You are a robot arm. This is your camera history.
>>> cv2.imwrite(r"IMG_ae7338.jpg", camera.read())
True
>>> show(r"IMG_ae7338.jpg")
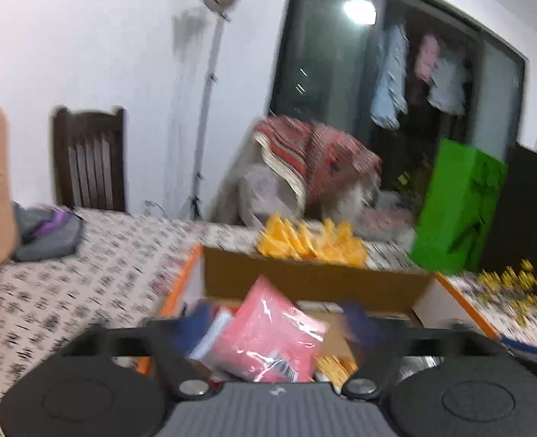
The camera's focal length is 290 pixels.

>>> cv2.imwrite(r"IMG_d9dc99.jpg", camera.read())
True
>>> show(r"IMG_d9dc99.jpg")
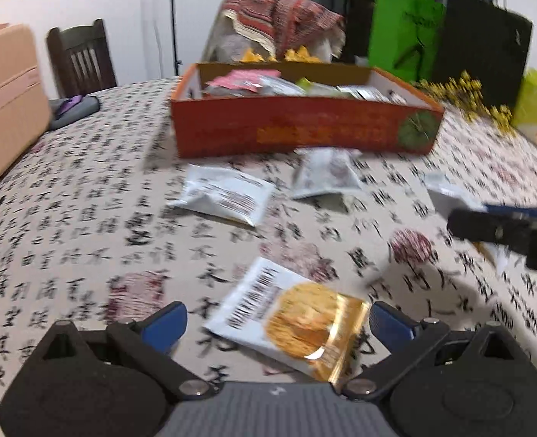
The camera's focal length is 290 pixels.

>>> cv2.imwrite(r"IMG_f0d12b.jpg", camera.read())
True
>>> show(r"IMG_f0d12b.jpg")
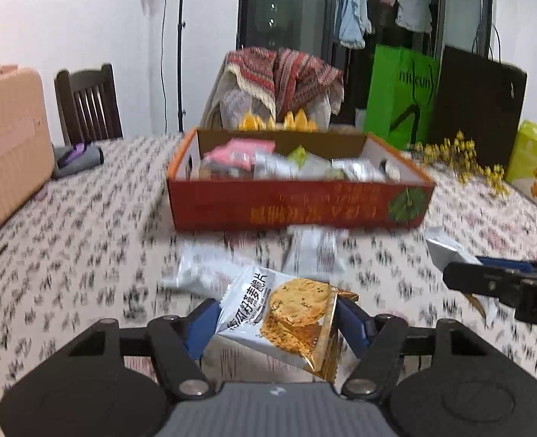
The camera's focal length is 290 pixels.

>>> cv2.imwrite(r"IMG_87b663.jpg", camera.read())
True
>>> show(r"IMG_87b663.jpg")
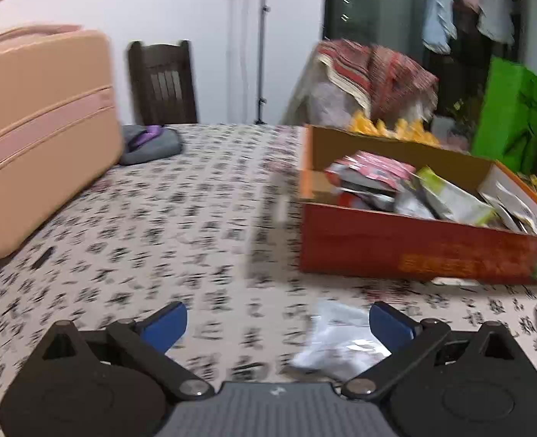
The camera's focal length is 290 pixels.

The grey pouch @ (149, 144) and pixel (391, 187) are 41.9 centimetres apart.
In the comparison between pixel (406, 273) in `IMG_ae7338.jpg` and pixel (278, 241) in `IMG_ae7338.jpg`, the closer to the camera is pixel (406, 273) in `IMG_ae7338.jpg`.
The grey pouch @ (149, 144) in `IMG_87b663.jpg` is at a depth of 48.2 centimetres.
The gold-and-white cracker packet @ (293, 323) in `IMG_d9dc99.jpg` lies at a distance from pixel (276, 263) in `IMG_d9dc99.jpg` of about 5.8 centimetres.
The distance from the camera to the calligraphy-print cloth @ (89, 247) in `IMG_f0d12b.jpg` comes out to 29.2 centimetres.
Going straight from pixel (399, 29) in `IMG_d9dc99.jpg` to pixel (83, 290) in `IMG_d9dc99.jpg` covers 73.8 centimetres.
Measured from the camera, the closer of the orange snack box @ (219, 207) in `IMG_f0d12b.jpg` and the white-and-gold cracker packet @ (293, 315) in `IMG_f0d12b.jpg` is the white-and-gold cracker packet.
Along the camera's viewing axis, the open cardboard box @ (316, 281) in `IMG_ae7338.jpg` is 34.6 centimetres out.
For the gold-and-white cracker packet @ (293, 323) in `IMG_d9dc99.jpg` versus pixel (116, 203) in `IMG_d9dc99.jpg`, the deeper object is pixel (116, 203) in `IMG_d9dc99.jpg`.
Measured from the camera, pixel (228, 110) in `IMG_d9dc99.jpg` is 27.5 centimetres away.
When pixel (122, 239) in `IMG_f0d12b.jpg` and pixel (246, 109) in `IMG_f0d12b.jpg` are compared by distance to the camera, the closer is pixel (122, 239) in `IMG_f0d12b.jpg`.
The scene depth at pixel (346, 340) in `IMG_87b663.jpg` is 17.6 centimetres.
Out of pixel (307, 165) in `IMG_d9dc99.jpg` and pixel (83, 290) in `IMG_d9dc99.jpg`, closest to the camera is pixel (83, 290) in `IMG_d9dc99.jpg`.
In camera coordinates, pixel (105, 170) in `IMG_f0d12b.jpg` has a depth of 49.8 centimetres.
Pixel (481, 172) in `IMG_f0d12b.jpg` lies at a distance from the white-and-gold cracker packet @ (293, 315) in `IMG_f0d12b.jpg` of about 64.9 centimetres.
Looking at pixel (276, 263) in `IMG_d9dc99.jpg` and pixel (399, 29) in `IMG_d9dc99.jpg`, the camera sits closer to pixel (276, 263) in `IMG_d9dc99.jpg`.
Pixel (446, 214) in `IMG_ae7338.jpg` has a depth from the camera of 48.6 centimetres.
